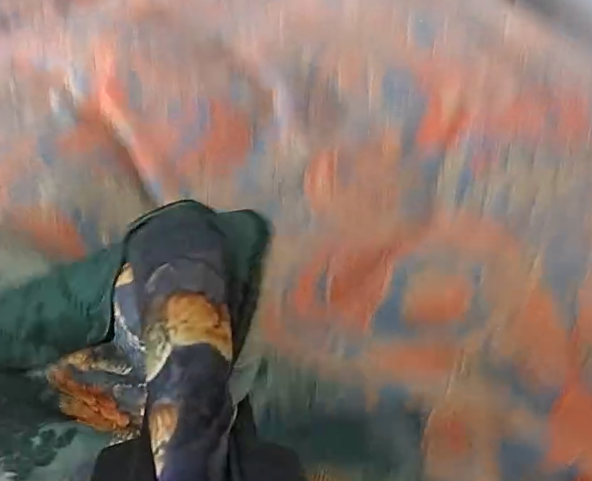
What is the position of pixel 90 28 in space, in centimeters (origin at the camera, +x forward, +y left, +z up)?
(55.0, 23.7, 26.1)

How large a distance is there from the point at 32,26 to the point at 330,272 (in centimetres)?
59.5

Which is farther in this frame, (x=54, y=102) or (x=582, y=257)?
(x=54, y=102)

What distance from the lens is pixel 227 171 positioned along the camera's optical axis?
0.357m

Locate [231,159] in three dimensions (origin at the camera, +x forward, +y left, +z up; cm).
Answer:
(36.5, 4.6, 5.8)

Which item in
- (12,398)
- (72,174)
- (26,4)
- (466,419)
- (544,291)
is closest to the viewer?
(12,398)

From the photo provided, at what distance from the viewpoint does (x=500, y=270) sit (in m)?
0.297

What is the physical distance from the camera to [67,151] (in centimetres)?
37.4

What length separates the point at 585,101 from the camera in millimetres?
412

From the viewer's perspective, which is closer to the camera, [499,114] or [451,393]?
[451,393]

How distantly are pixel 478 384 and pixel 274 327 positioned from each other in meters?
0.112

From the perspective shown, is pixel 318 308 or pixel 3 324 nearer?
pixel 3 324

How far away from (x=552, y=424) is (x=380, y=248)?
14.6 centimetres

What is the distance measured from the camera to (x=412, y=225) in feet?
1.075

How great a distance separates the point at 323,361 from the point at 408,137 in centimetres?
20.2

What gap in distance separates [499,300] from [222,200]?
0.186 m

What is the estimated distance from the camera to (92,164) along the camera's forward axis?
36.3 cm

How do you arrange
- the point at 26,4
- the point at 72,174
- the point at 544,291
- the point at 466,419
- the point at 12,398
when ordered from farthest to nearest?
the point at 26,4, the point at 72,174, the point at 544,291, the point at 466,419, the point at 12,398

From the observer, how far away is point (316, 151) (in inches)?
14.66

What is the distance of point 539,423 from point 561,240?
13.3cm

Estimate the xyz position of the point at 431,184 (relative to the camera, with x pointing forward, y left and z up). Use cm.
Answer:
(35.2, -9.6, 3.9)

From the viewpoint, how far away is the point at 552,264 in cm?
29.7

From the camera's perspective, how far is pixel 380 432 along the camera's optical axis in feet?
0.744
